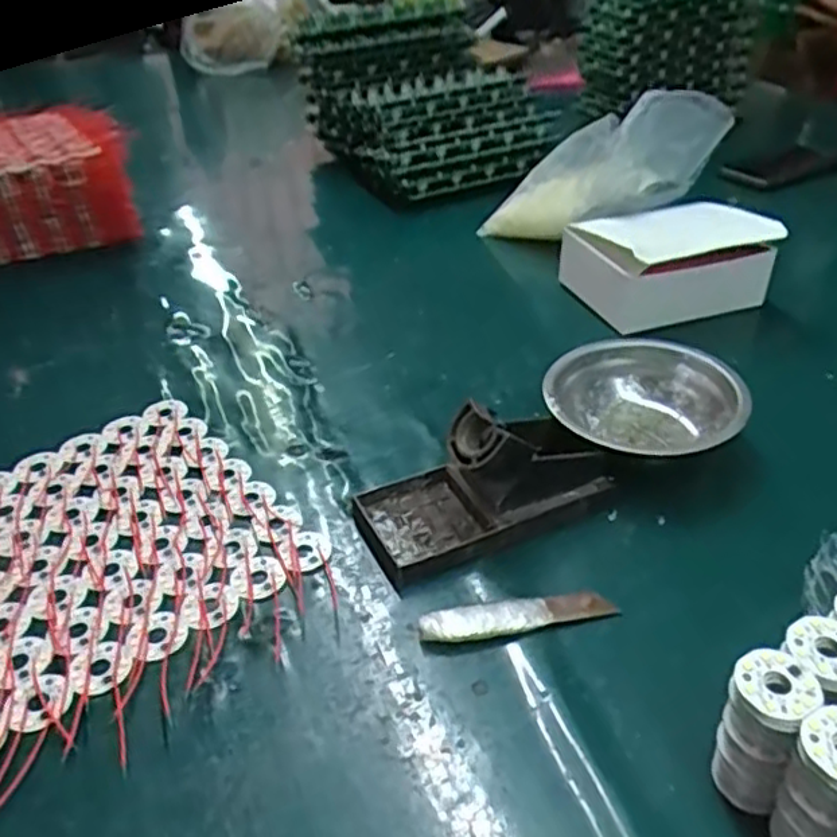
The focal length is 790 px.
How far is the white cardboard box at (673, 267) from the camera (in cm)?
68.0
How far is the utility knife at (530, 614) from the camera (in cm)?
41.8
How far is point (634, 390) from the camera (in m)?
0.518
